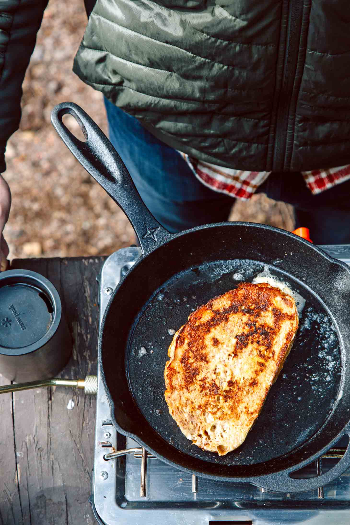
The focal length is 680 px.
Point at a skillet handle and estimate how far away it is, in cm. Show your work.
Pixel: (109, 173)
Edge pixels: (59, 104), (160, 244)
Size in pixels = sqrt((160 - 59)^2 + (244 - 104)^2) = 173 px
Physical size: about 18.1 cm
Depth = focal length * physical size / size in pixels = 680 * 18.1 / 173 = 71.1 cm
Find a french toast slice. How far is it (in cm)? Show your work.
Pixel: (229, 364)
Edge pixels: (191, 438), (268, 284)
Size in pixels = sqrt((268 - 191)^2 + (438 - 284)^2) = 172 px
Physical size: about 17.3 cm
Depth = focal length * physical size / size in pixels = 680 * 17.3 / 172 = 68.4 cm
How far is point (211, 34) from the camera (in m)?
0.65
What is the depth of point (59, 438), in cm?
71.7
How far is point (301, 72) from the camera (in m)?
0.67
